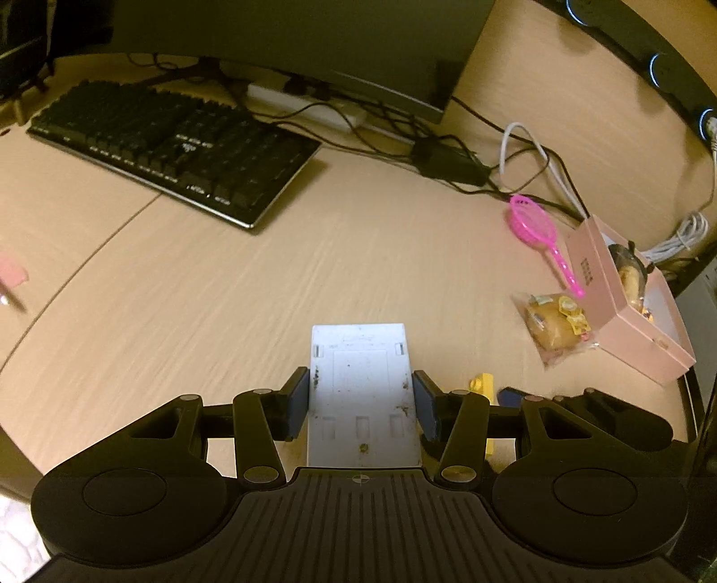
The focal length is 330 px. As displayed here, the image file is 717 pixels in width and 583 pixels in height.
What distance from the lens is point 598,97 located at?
0.337m

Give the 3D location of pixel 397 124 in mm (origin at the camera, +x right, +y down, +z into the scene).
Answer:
(54, -253, 465)

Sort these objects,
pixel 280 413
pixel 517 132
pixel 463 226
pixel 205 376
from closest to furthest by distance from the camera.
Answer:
pixel 280 413
pixel 205 376
pixel 463 226
pixel 517 132

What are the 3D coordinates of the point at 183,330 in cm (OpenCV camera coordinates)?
(-11.8, 2.7, 19.7)

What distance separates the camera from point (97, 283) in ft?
0.628

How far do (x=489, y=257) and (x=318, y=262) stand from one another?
0.632 ft

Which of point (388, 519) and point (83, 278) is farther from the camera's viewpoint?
point (83, 278)

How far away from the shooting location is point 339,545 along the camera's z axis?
0.043m

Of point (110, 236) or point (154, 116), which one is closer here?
point (110, 236)

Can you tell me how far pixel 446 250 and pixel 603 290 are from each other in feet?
0.672

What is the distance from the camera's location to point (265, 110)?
16.52 inches

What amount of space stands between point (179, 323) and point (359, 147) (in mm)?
327

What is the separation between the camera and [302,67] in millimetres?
318

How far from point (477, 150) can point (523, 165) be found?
0.078 meters

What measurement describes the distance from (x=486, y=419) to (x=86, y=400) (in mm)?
215

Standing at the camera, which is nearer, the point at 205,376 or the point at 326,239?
the point at 205,376

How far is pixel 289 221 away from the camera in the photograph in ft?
0.950

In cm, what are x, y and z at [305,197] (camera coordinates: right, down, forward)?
(-5.6, -9.1, 31.8)

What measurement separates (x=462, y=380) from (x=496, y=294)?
11.2 centimetres

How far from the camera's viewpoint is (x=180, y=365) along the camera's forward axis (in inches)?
7.19

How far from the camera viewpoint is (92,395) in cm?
14.7

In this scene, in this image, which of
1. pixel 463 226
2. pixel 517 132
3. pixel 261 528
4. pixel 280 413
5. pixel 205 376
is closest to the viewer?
pixel 261 528

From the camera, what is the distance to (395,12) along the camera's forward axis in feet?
0.839
